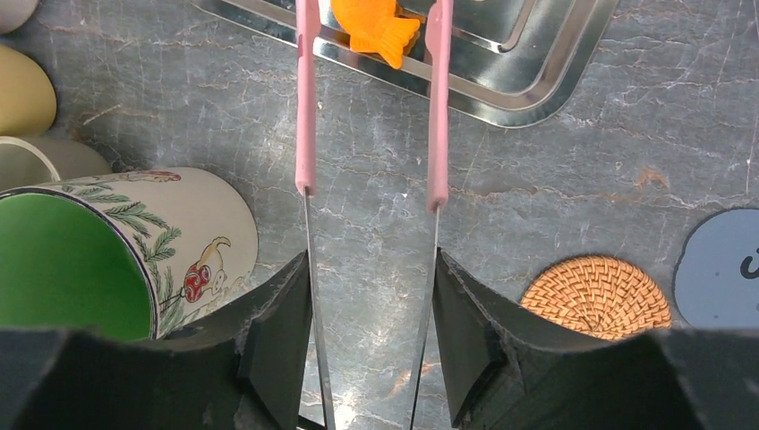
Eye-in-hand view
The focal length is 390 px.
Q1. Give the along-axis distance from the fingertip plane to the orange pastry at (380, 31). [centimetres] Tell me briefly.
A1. About 13.7 centimetres along the axis.

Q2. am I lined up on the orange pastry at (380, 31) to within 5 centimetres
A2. Yes

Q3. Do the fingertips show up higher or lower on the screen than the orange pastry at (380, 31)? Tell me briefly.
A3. In the image, the fingertips appear lower than the orange pastry at (380, 31).

